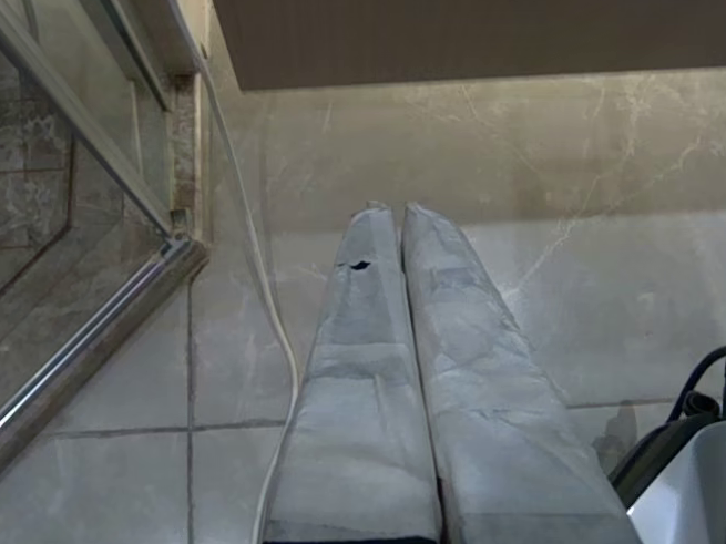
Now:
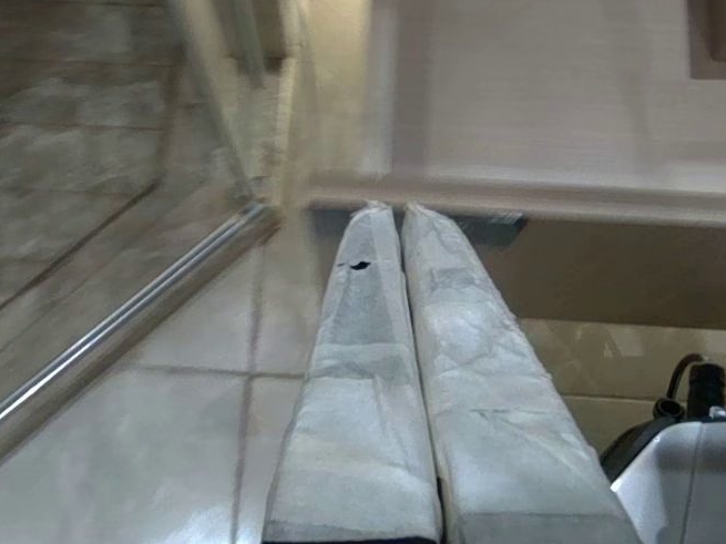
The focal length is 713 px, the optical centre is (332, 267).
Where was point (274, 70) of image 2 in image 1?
[181, 89]
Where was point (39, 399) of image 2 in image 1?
out of view
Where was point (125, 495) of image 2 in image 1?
out of view
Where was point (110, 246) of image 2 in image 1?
[19, 305]
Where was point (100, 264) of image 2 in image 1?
[10, 326]
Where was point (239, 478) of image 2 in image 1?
out of view
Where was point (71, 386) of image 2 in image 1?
out of view
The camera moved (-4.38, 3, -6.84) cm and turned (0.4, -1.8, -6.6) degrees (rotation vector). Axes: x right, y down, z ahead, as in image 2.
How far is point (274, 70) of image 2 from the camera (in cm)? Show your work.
In image 1: (181, 89)
Lens distortion: small
With the camera's turn undone = (181, 89) rotated by (-0.4, 1.8, 6.6) degrees = (225, 80)
Shift in x = 225 - 274 = -49 px
Pixels from centre = 225 - 332 = -107 px
Depth = (focal length × move right - pixels from centre × move ahead) / shift = (713 × (-4.38) - (-107) × (-6.84)) / (-49) = (-3122.94 - 731.88) / (-49) = -3854.82 / (-49) = 78.7 cm
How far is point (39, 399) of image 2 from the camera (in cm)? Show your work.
In image 1: out of view, so can't triangulate
Depth ≈ 70.9 cm
